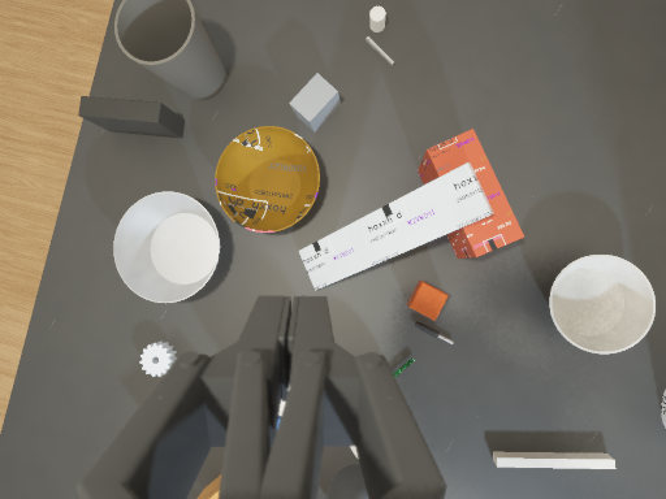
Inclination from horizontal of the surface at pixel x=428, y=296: 0°
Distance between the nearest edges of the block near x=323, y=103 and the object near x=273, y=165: 1.9 centimeters
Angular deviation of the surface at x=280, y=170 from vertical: 90°
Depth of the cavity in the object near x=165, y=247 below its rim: 4.1 centimeters
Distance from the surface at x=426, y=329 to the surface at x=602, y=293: 18.4 centimeters
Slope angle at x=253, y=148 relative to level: 48°
